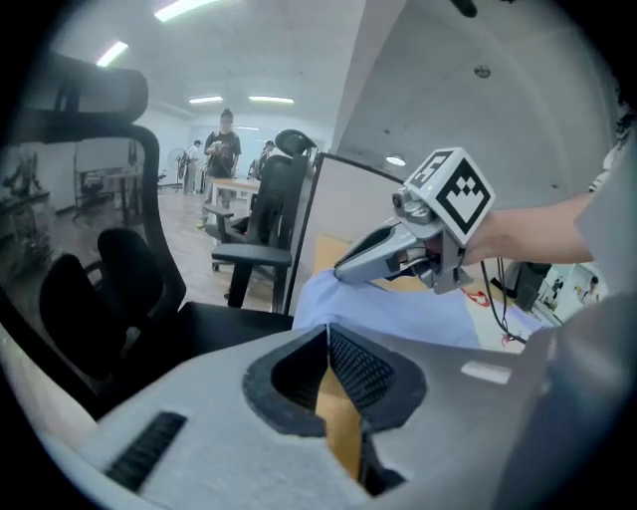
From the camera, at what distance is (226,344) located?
35.0cm

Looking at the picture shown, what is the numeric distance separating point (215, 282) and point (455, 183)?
1.531 m

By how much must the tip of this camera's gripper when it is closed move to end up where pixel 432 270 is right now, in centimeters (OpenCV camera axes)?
(12.4, -3.1, 4.9)

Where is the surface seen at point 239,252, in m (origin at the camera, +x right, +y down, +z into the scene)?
(-0.252, 0.002, 0.411)

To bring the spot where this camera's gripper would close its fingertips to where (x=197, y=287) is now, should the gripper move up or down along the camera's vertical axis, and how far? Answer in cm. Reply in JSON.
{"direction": "down", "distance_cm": 24.2}

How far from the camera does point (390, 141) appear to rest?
13.403 ft

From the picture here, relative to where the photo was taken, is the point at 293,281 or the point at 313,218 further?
the point at 293,281

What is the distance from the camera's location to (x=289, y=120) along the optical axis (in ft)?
11.698

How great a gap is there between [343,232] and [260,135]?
16.767ft

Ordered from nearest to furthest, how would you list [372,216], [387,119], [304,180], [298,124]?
[372,216] < [304,180] < [387,119] < [298,124]

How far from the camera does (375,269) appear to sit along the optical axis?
0.163 metres

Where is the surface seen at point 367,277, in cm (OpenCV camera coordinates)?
(5.2, 3.0, 17.2)

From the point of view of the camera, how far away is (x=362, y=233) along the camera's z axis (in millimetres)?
498

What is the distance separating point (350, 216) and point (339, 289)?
343 millimetres

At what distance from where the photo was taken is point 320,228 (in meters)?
0.489

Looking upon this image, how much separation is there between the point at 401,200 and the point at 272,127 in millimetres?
5324

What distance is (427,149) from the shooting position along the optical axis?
3.739 meters

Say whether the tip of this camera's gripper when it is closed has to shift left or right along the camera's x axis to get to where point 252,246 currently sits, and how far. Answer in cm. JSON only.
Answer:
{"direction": "left", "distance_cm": 24.2}

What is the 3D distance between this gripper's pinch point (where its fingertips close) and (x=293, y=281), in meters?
0.514

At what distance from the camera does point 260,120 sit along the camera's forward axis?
344.9 centimetres

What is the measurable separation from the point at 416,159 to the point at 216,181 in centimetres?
628.9

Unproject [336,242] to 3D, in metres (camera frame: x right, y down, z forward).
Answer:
(0.039, -0.029, 0.456)

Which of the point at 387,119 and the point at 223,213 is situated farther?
the point at 387,119

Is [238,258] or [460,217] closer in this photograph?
[460,217]

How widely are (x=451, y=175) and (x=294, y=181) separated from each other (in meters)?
0.557

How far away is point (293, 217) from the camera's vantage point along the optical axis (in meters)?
0.614

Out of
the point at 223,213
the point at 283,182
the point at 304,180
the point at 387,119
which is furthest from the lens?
the point at 387,119
